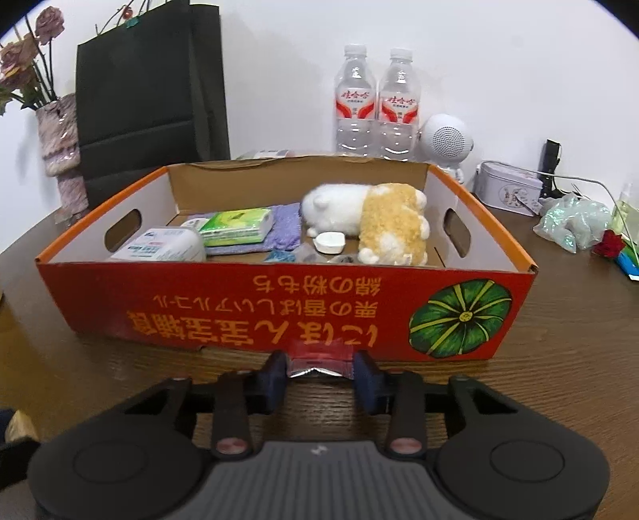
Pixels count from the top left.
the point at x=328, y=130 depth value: 43 cm.
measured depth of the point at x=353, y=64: 33 cm.
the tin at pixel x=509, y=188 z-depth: 38 cm.
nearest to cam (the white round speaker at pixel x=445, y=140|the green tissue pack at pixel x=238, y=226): The green tissue pack.
